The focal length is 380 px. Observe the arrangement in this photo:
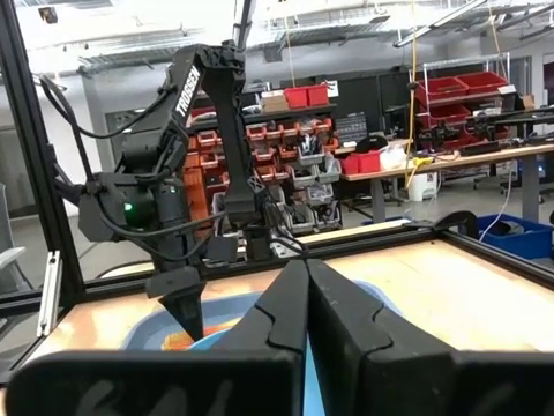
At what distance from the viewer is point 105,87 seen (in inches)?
186.83

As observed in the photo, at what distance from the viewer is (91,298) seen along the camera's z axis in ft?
2.230

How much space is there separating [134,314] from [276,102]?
6.170ft

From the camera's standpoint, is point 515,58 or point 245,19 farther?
point 515,58

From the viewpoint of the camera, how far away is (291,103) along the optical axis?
7.490 ft

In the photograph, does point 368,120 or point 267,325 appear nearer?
point 267,325

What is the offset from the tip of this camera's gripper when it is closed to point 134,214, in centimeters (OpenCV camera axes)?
(-16.7, -1.2, 30.0)

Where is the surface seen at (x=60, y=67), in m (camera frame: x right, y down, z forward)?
(-2.662, -1.723, 4.462)

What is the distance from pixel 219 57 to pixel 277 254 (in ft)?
1.226

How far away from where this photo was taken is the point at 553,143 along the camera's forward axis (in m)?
2.609

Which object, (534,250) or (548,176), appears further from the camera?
(548,176)

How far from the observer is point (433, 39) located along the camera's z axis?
4.976m

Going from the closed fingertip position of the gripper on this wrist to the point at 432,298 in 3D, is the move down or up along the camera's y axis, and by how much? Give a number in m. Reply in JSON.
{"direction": "down", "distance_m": 0.109}

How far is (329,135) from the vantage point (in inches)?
90.85

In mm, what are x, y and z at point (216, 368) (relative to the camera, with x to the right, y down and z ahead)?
(-6, 15, 35)

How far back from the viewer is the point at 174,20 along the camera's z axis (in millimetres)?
4170

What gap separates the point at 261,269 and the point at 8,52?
576mm

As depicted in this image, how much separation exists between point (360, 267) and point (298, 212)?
67.87 inches

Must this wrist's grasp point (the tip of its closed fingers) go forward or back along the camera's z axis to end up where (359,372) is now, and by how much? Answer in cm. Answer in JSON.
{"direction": "back", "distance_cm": 5.0}

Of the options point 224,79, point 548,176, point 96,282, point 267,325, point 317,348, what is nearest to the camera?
point 267,325

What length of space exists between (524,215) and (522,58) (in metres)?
3.172

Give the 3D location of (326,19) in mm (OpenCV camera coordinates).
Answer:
(606, -2345, 4623)

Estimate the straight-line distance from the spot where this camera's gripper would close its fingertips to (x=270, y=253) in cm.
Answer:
62.3

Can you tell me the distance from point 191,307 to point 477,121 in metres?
3.673

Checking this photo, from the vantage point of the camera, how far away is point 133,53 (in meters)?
4.611

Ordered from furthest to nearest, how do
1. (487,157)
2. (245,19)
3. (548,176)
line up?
(245,19) → (548,176) → (487,157)

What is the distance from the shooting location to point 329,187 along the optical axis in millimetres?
2290
